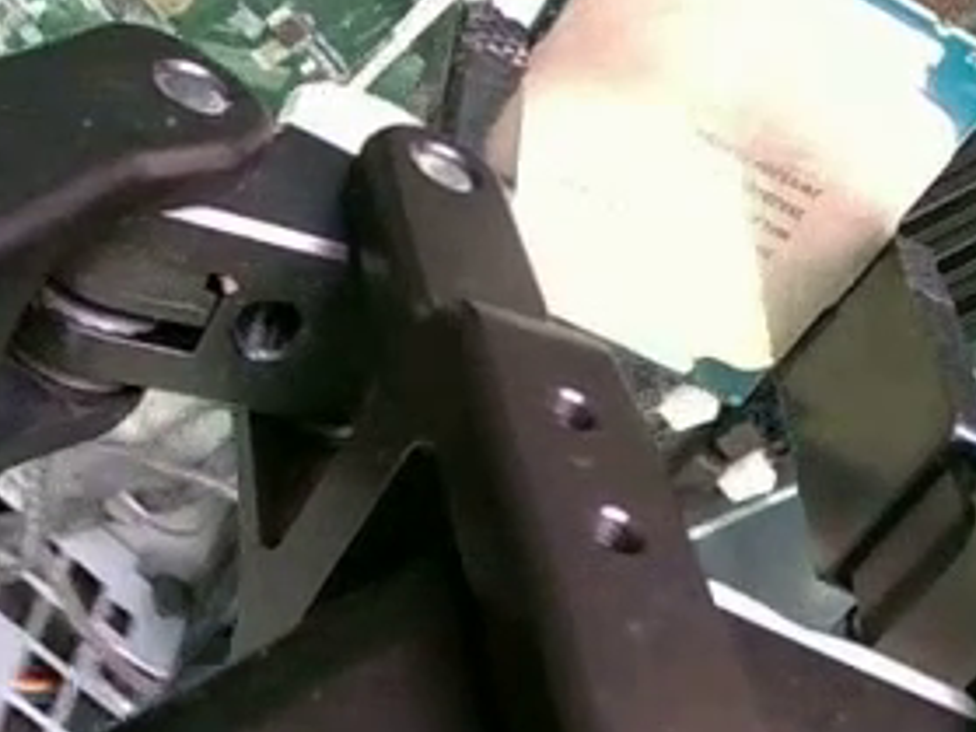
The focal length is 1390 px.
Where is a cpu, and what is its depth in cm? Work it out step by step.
Pixel: (736, 138)
Endpoints: (538, 40), (881, 243)
Size in pixels = √((881 - 538)² + (243 - 40)²) = 399 px
True size ≈ 4.3 cm
Distance = focal length · true size / size in pixels = 1390 · 4.3 / 399 = 15.0 cm
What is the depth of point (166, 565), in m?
0.32
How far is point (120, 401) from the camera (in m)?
0.10
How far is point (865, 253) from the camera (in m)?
0.15
